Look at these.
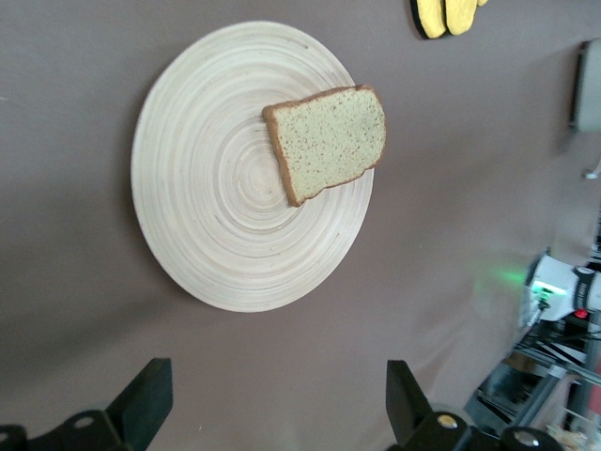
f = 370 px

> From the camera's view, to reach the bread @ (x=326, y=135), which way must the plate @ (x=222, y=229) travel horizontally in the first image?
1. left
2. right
2.
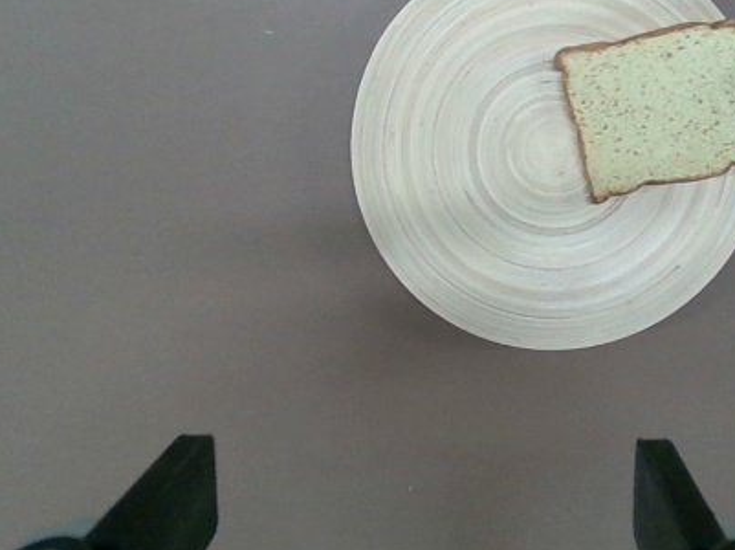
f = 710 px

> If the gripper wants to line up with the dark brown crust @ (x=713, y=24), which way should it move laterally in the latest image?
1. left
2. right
2.
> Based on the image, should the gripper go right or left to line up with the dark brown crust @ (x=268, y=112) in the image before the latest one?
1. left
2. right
1.
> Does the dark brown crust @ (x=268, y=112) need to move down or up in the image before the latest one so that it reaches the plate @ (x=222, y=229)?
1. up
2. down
2.
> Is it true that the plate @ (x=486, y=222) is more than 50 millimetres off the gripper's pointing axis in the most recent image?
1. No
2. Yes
1.
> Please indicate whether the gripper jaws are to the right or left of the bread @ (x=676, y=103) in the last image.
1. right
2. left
2.
